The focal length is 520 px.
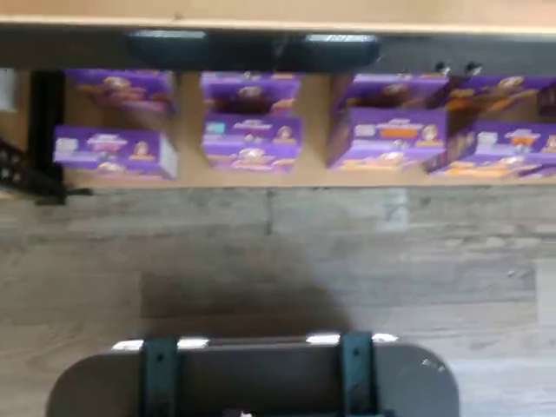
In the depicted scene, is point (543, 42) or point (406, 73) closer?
point (543, 42)

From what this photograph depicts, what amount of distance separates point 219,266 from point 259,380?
0.368m

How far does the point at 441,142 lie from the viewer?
740 millimetres

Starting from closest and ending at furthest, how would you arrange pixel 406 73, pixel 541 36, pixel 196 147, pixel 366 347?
pixel 541 36 < pixel 406 73 < pixel 366 347 < pixel 196 147

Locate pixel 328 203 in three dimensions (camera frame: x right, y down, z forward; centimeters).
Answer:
(8.4, -2.8, 100.9)

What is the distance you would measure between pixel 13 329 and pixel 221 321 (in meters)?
0.375

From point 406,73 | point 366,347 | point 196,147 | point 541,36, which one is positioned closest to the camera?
point 541,36

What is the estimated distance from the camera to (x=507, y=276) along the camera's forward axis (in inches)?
40.21

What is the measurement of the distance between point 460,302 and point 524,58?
29.78 inches

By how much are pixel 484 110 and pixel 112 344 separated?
31.35 inches

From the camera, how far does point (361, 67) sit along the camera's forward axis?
13.18 inches

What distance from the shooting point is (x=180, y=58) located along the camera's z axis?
317mm

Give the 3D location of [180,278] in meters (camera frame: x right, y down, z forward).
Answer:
(-0.197, 0.113, 0.981)

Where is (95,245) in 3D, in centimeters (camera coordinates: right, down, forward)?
(-35.1, 5.1, 97.5)

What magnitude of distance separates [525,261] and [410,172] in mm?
301

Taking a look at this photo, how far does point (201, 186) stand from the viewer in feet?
3.028

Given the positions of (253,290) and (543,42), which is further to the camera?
(253,290)

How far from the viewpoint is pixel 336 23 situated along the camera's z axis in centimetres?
28.1

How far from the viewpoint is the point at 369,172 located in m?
0.943

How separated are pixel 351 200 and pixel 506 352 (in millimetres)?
416

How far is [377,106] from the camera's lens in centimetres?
86.2

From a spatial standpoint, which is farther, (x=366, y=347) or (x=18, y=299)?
(x=18, y=299)

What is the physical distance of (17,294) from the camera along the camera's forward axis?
37.83 inches
